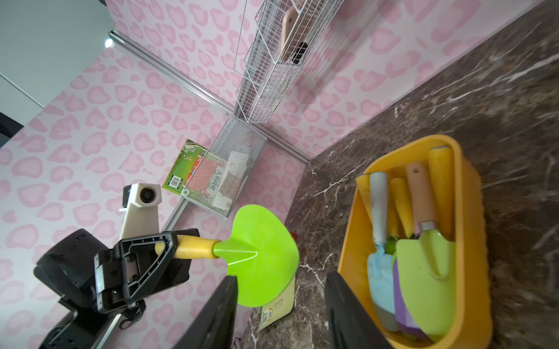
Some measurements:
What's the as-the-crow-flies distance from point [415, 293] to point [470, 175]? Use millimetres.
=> 142 millimetres
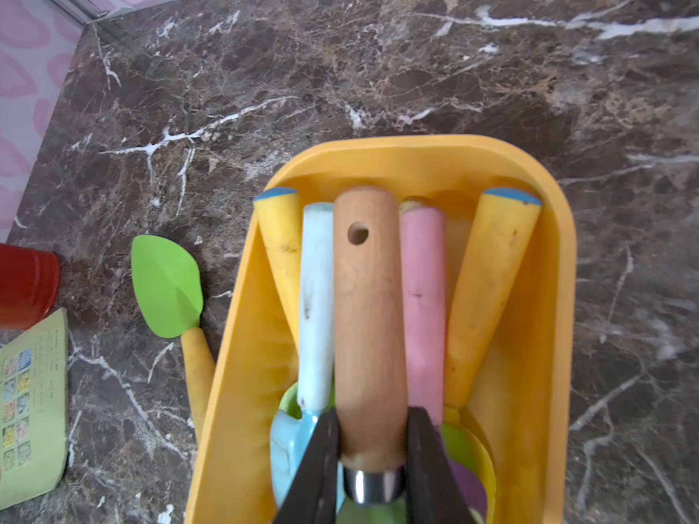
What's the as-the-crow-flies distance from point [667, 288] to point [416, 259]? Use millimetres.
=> 134 millimetres
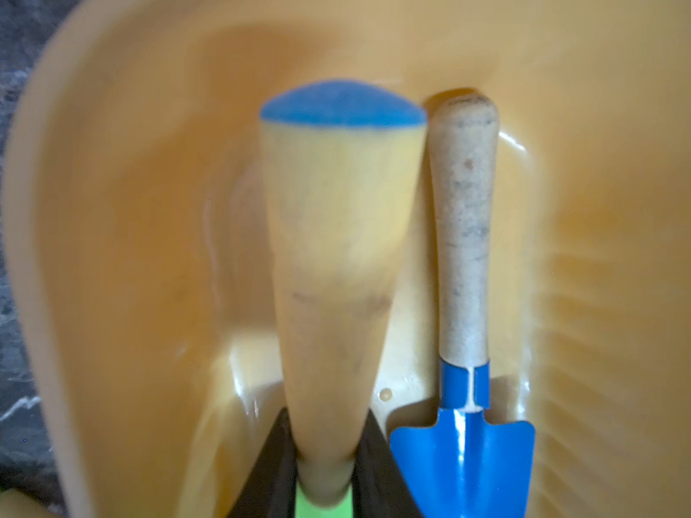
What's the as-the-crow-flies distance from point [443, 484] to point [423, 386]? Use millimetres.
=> 42 millimetres
